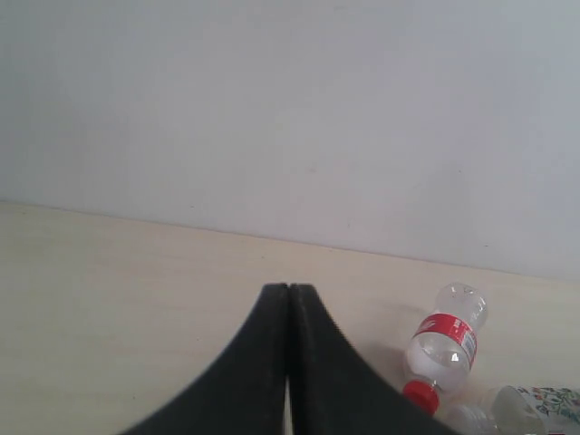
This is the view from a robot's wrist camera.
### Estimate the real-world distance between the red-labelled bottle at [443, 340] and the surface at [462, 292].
Approximately 10 centimetres.

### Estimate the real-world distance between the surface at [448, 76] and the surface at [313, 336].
Approximately 59 centimetres.

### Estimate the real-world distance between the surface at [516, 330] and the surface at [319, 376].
Approximately 61 centimetres.

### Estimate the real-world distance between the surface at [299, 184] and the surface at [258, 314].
Approximately 57 centimetres.

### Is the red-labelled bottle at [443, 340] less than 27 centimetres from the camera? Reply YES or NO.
NO.

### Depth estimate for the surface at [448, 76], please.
Depth: 61 centimetres.

